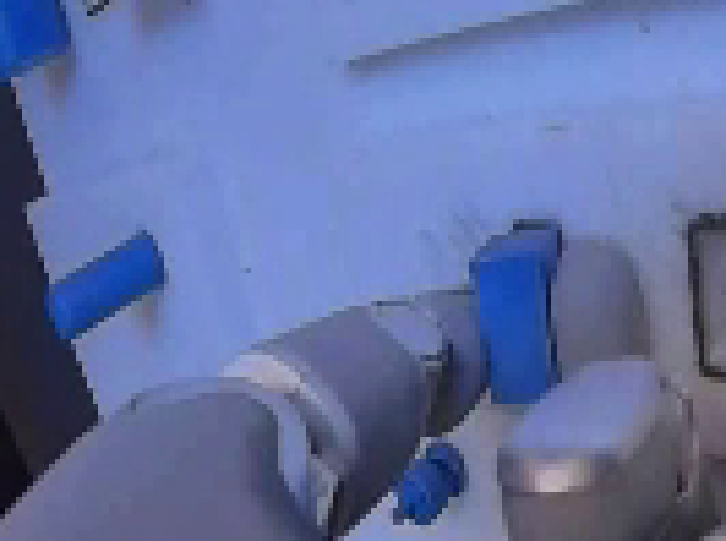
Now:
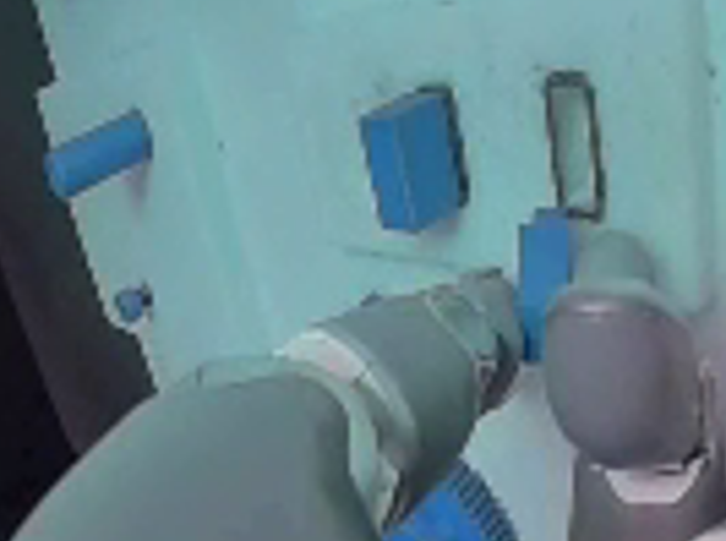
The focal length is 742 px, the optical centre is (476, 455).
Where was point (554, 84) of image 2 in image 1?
[700, 228]
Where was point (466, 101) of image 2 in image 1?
[580, 241]
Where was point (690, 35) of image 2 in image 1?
out of view
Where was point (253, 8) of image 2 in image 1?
[289, 122]
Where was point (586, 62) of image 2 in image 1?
out of view
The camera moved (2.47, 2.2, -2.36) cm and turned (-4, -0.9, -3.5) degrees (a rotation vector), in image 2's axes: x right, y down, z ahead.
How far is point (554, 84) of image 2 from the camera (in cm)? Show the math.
Same point in image 1: (700, 228)
Lens distortion: too large to triangulate
Depth ≈ 13.5 cm
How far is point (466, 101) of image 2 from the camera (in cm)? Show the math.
Same point in image 1: (580, 241)
Lens distortion: too large to triangulate
Depth ≈ 15.0 cm
